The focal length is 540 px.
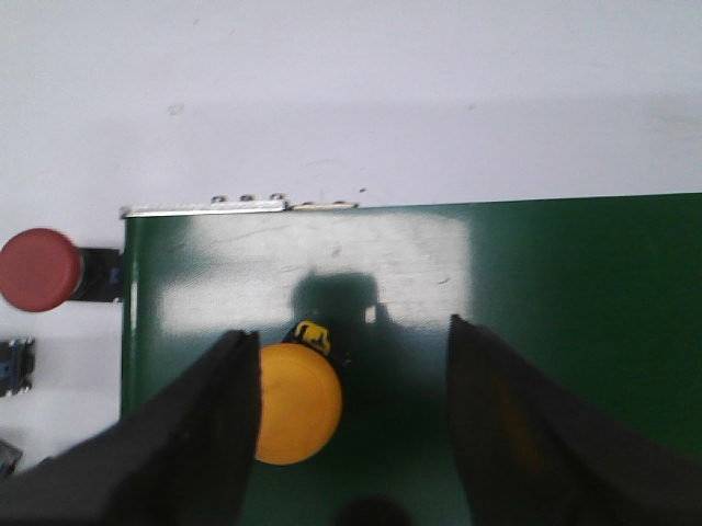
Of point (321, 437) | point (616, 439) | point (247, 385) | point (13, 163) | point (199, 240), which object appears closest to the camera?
point (616, 439)

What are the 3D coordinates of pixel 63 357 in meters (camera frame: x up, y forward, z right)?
(-0.068, 0.310, -0.165)

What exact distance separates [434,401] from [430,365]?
1.6 cm

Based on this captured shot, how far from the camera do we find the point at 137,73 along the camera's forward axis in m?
0.326

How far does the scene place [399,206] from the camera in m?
0.252

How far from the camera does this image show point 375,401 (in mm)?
244

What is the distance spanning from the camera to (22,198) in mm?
317

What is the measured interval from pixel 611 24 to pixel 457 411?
307 millimetres

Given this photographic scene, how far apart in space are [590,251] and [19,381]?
302 millimetres

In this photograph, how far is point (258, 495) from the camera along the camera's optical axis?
0.239 m

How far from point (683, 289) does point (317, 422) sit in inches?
7.26

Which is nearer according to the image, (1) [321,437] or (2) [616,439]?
(2) [616,439]

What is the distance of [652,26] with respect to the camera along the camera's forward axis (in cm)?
33.4

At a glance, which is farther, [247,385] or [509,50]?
[509,50]

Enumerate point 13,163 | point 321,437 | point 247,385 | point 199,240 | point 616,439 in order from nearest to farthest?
1. point 616,439
2. point 247,385
3. point 321,437
4. point 199,240
5. point 13,163

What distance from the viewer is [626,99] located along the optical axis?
328 millimetres

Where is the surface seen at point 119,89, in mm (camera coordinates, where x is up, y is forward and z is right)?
(90, 325, -140)

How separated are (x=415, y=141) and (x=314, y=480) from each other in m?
0.193

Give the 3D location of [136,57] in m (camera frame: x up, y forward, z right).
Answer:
(0.109, 0.327, -0.130)

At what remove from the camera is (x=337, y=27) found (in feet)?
1.087

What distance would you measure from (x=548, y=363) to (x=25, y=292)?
0.237m

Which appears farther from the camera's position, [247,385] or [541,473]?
[247,385]

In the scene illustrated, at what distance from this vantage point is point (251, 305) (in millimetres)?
247
